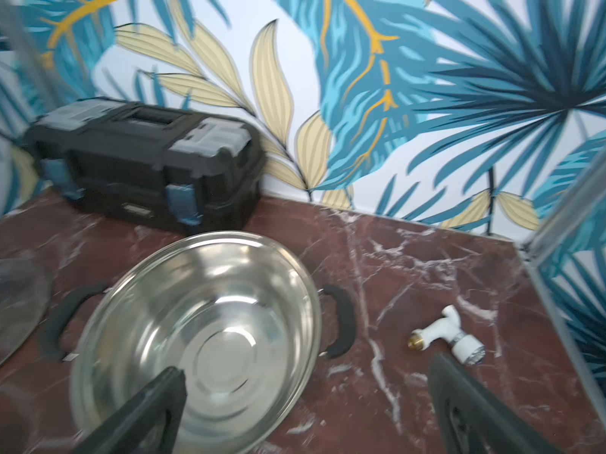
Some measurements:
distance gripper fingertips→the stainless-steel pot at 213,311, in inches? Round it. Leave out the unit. 14
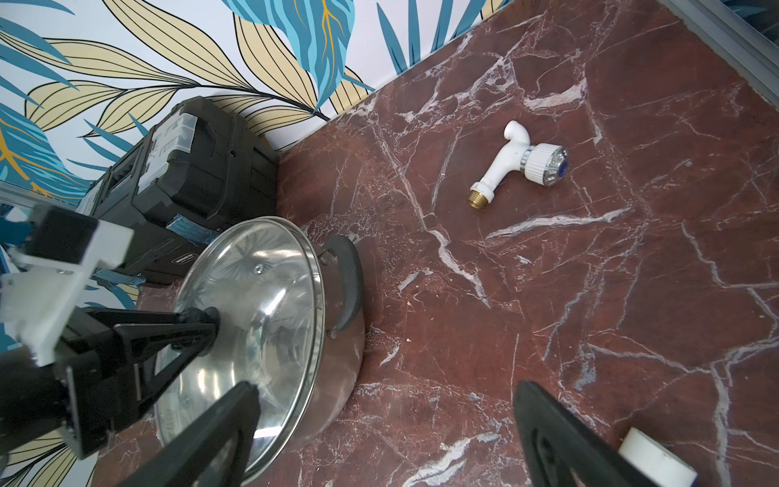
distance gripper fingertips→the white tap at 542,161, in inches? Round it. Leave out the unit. 11
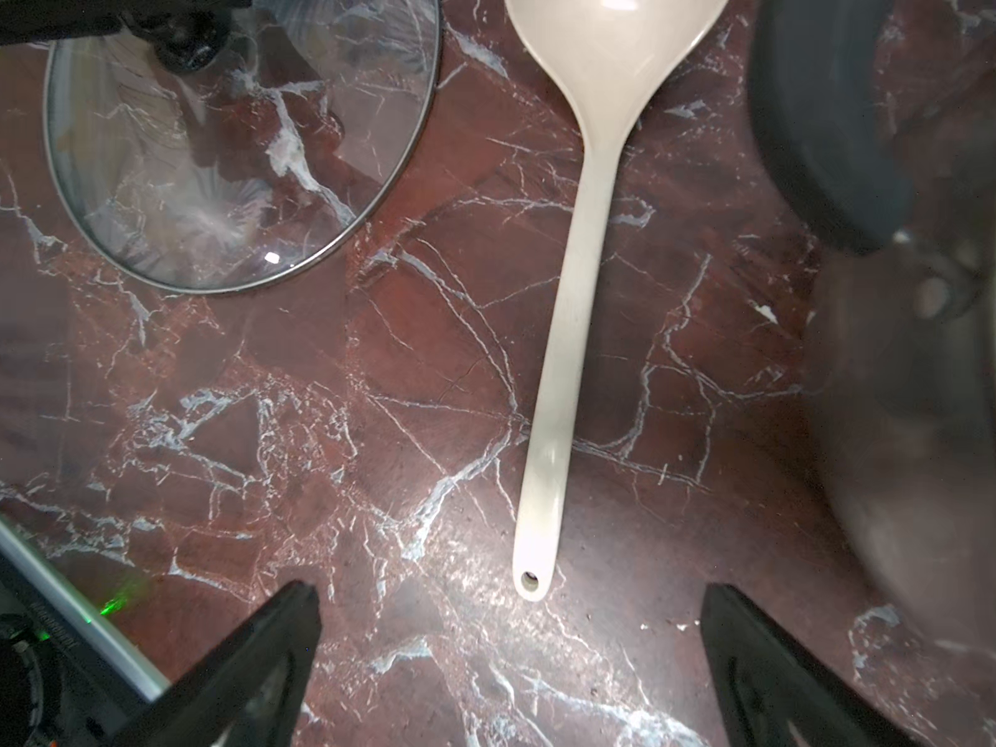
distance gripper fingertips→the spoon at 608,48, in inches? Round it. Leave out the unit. 8
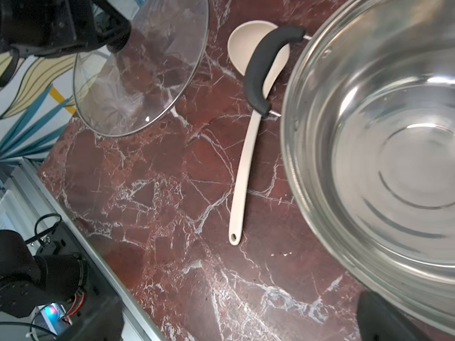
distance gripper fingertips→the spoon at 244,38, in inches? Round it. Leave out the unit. 13
